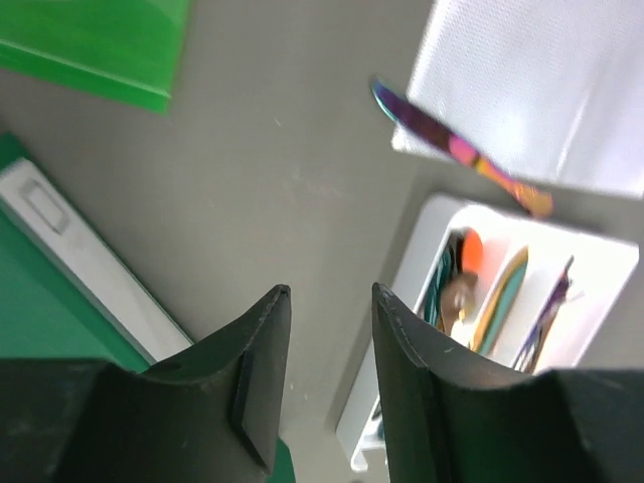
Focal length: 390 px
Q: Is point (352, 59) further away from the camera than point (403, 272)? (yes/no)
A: no
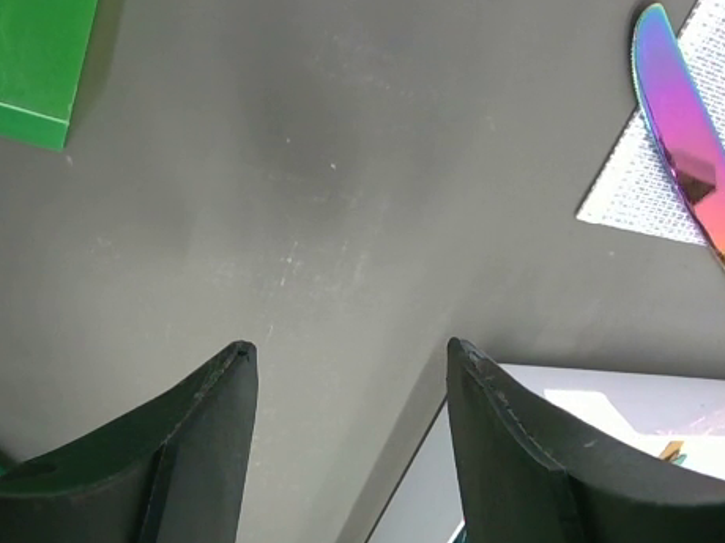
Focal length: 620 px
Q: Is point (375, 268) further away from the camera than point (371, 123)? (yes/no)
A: yes
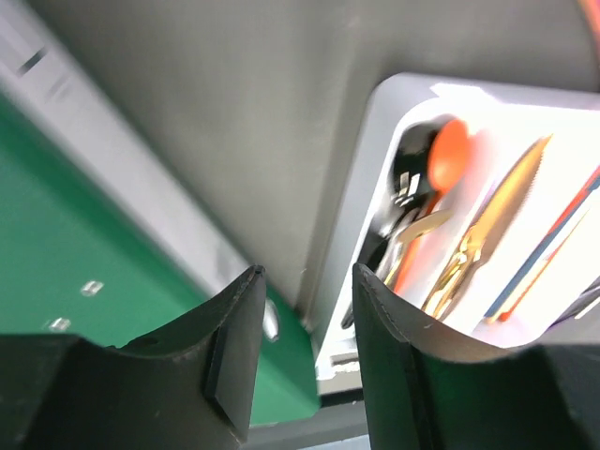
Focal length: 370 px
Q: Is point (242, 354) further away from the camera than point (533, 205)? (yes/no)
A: no
